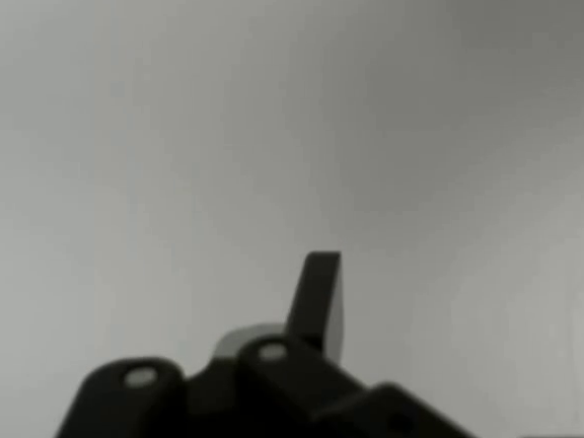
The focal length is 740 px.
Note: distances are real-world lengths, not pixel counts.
range point column 91, row 155 to point column 513, row 190	0.228 m
camera range to point column 513, row 190	0.322 m
est. distance point column 107, row 125 to point column 405, row 102	0.166 m
point column 498, row 334 ↔ point column 146, row 315 distance	0.202 m
point column 78, row 277 depth value	0.453 m
shallower of point column 498, row 334 and point column 91, row 155	point column 498, row 334
